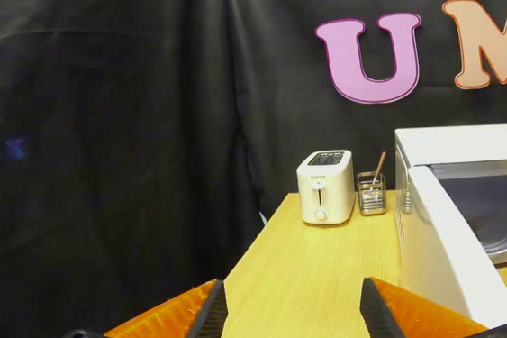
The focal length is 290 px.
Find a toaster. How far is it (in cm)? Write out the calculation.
Pixel: (328, 168)
Endpoints: (299, 190), (353, 185)
Size in pixels = √((353 - 299)² + (190 - 185)²) = 54 px
True size ≈ 13.1 cm
Distance from the camera = focal length · true size / size in pixels = 290 · 13.1 / 54 = 70.4 cm
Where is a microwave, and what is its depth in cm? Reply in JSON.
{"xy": [484, 174], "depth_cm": 35.0}
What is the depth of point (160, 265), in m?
0.581
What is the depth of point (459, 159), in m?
0.364
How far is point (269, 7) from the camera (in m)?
0.840
